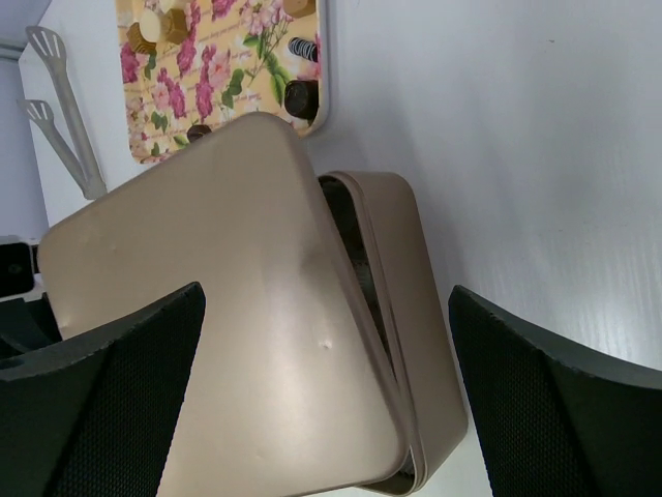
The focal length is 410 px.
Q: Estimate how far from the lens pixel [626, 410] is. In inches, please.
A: Depth: 2.4 in.
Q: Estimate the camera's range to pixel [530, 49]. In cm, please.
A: The camera is 19.8 cm from pixel [530, 49].
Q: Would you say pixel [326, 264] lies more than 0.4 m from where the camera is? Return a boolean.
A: False
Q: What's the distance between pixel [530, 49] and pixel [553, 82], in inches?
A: About 0.8 in.
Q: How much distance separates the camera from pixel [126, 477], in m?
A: The depth is 0.095 m.
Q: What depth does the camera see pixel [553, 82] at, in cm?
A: Roughly 19.3 cm.
